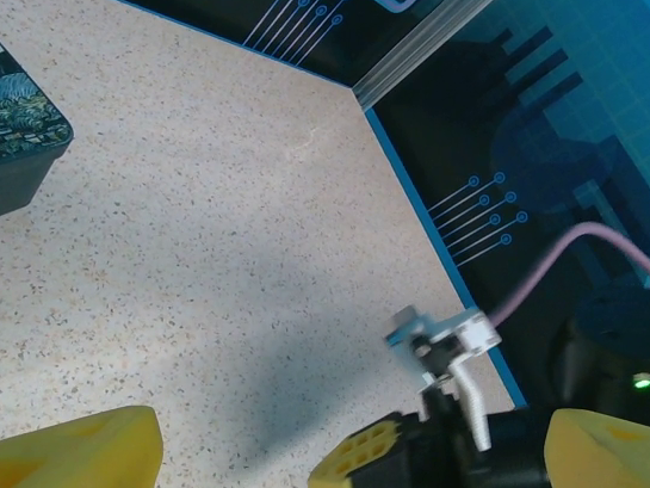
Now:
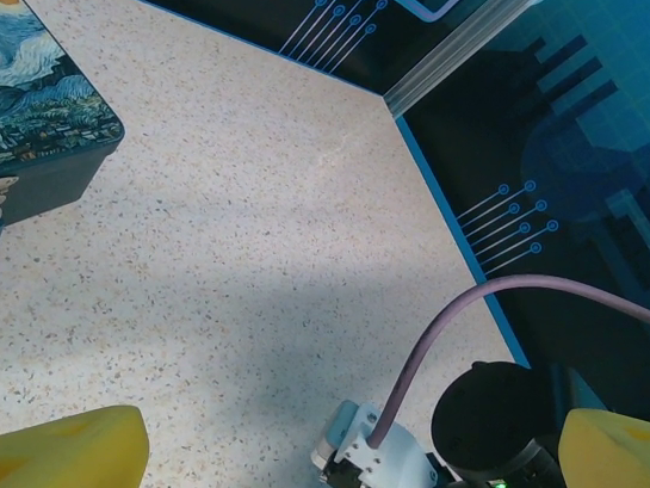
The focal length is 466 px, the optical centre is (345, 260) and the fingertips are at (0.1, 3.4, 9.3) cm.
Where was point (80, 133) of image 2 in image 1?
[23, 136]
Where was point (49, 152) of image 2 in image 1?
out of view
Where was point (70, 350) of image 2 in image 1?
[22, 366]
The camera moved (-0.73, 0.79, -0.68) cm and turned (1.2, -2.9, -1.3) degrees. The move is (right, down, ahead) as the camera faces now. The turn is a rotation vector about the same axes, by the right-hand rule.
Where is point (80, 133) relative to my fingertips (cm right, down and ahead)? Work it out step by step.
Same point in image 1: (23, 136)
Lens distortion: small
Corrected for the turn = (23, 136) rotated by (-1.2, 2.9, 1.3) degrees = (61, 143)
Parallax in x = 61 - 80 = -19 px
Pixels from centre = 61 - 345 = -284 px
Depth = (focal length · move right - pixels from centre · move ahead) / parallax = (466 · (-0.73) - (-284) · (-0.68)) / (-19) = (-340.18 - 193.12) / (-19) = -533.3 / (-19) = 28.1 cm
Right of the camera ≈ -16.2 cm
Down from the camera ≈ -7.8 cm
Offset = (right, down, depth) - fingertips = (-16.2, -7.8, 28.1) - (0.1, 3.4, 9.3) = (-16.3, -11.2, 18.8) cm
Between the fingers? no
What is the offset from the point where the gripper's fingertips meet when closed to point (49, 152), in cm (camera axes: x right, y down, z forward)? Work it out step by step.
Same point in image 1: out of view, so can't triangulate
Depth ≈ 25.2 cm
Right of the camera ≈ -16.2 cm
Down from the camera ≈ -6.0 cm
Offset = (right, down, depth) - fingertips = (-16.2, -6.0, 25.2) - (0.1, 3.4, 9.3) = (-16.3, -9.4, 15.9) cm
Between the fingers? no
